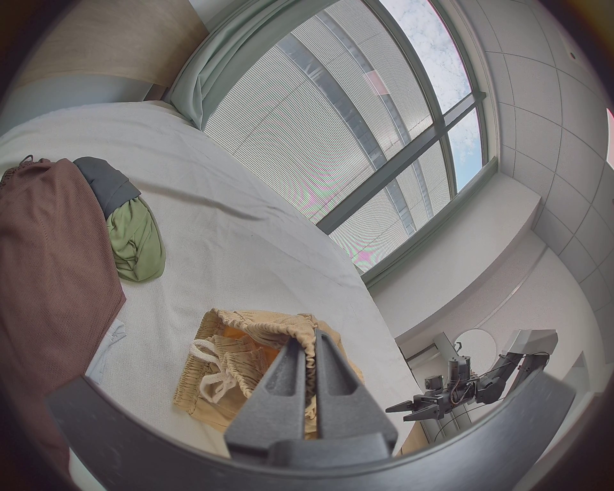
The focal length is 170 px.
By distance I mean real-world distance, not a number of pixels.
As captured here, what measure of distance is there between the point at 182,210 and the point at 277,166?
943mm

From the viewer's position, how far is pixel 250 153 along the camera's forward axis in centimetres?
101.2

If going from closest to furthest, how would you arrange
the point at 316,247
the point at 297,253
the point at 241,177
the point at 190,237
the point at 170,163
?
1. the point at 190,237
2. the point at 170,163
3. the point at 297,253
4. the point at 241,177
5. the point at 316,247

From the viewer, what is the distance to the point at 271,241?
23.35 inches

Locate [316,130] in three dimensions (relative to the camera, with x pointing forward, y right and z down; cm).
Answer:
(103.2, 7.1, -82.0)

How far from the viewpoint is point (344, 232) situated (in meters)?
1.607

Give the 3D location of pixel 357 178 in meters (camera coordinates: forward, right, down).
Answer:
(1.378, 0.454, -0.606)

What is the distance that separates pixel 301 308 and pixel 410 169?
1.625 m

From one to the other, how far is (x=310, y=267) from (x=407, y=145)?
4.948 feet

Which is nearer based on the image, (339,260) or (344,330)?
(344,330)

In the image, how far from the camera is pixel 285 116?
913 mm

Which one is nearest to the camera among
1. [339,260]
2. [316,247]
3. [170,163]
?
[170,163]

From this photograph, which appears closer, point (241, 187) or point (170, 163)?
point (170, 163)

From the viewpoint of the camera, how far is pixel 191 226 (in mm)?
330

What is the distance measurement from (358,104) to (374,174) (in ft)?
2.042

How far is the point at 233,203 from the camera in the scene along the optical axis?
0.549 m

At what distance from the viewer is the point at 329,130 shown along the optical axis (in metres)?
1.054

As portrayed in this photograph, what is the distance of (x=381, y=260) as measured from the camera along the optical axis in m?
1.972

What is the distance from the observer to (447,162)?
137.4 centimetres

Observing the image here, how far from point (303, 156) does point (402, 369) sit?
1.538 m

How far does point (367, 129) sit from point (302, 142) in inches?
21.84

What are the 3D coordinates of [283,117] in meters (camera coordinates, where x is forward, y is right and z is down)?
(0.917, -0.149, -0.845)

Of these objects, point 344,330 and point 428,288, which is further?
point 428,288
